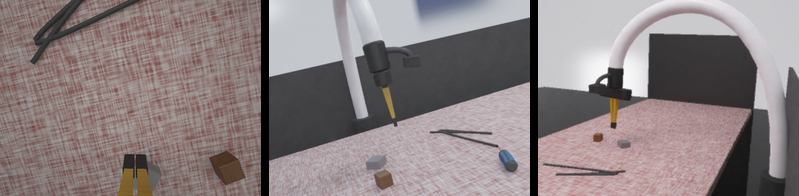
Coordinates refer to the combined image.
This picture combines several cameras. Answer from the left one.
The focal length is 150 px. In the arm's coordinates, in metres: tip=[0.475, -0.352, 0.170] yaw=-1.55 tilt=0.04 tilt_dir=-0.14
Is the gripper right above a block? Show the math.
Block: pixel (227, 168)
Where the gripper would land: (134, 128)
Offset right in the image ≈ 0.112 m
Offset up in the image ≈ -0.040 m
Image right, in the arm's axes = (cos(yaw), sin(yaw)) = (cos(-1.55), sin(-1.55)) = (0.021, -1.000)
Image up, in the arm's axes = (-sin(yaw), cos(yaw)) = (1.000, 0.021)
Move = offset right × image right + offset up × image up = 0.112 × (0.021, -1.000) + (-0.040) × (1.000, 0.021) = (-0.038, -0.113) m
Target = tip + move = (0.475, -0.352) + (-0.038, -0.113) = (0.437, -0.465) m
Distance to move = √((-0.038)² + (-0.113)²) = 0.119 m
Lined up (within 0.02 m)? 0.119 ≥ 0.02, so no
